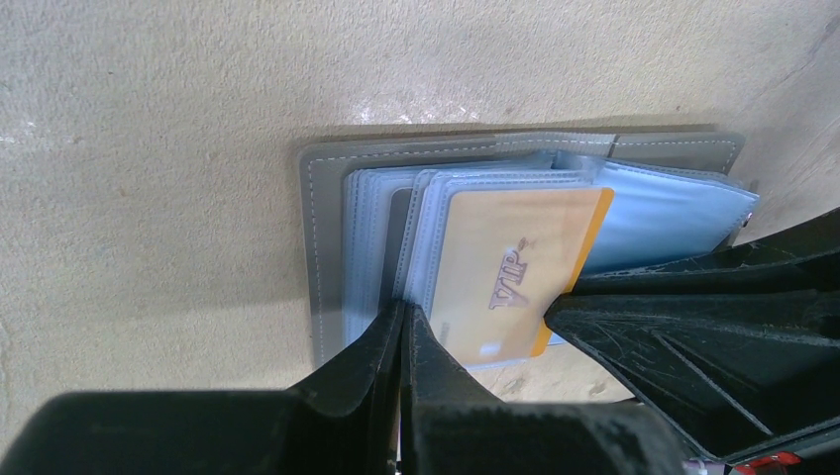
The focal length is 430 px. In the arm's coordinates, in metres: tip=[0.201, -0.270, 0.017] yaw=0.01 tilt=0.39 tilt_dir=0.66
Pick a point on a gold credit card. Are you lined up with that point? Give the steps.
Gold credit card: at (520, 235)
Spot straight below the gripper: (394, 287)
Gap right in the picture ≈ 0.037 m
Gap up in the picture ≈ 0.028 m
Picture right, in the arm's axes = (cos(yaw), sin(yaw)) = (cos(0.01), sin(0.01)) = (1.000, 0.010)
Picture up, in the arm's axes = (-sin(yaw), cos(yaw)) = (-0.010, 1.000)
Move = gap right × picture right + gap up × picture up = 0.037 × (1.000, 0.010) + 0.028 × (-0.010, 1.000) = (0.037, 0.028) m
Goal = tip + move = (0.201, -0.270) + (0.037, 0.028) = (0.238, -0.242) m
Length of the move = √(0.037² + 0.028²) = 0.046 m
Lined up (within 0.02 m)? 0.046 ≥ 0.02, so no
